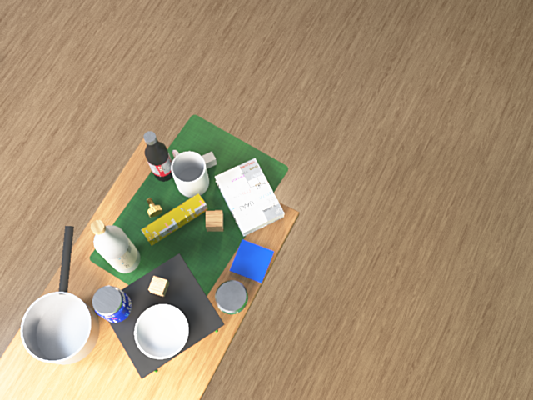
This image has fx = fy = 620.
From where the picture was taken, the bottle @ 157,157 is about 1.6 m away.
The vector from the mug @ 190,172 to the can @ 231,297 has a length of 0.4 m.
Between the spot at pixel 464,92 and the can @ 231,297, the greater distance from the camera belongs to the spot at pixel 464,92.
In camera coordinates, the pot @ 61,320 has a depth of 1.6 m.
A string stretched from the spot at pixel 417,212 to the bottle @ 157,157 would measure 1.5 m.
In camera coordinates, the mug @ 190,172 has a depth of 1.7 m.
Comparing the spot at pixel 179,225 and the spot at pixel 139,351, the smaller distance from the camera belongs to the spot at pixel 139,351.
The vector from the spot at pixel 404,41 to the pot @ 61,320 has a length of 2.1 m.
